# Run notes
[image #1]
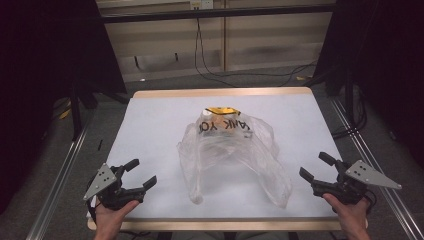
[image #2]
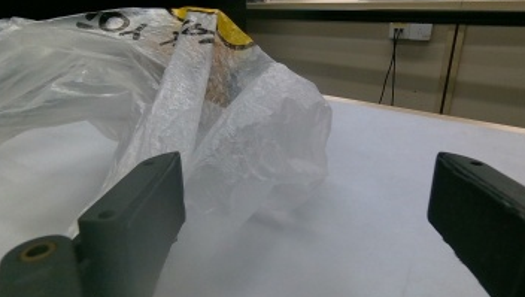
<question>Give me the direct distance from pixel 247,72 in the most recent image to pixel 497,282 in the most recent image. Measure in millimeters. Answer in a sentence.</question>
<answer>The Euclidean distance from pixel 247,72 in the most recent image to pixel 497,282 in the most recent image measures 269 millimeters.</answer>
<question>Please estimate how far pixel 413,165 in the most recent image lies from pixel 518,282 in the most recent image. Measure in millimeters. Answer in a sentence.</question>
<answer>Measured in 3D, the distance from pixel 413,165 in the most recent image to pixel 518,282 in the most recent image is 306 millimeters.</answer>
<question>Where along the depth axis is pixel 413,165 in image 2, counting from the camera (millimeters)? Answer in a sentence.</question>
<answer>The camera sees pixel 413,165 in image 2 at a depth of 344 millimeters.</answer>
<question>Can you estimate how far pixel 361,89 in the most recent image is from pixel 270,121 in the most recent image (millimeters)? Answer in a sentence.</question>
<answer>The actual distance between pixel 270,121 in the most recent image and pixel 361,89 in the most recent image is close to 1534 millimeters.</answer>
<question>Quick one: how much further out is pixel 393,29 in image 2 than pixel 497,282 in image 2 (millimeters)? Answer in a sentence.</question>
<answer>Pixel 393,29 in image 2 sits deeper in the scene than pixel 497,282 in image 2, by 1340 millimeters.</answer>
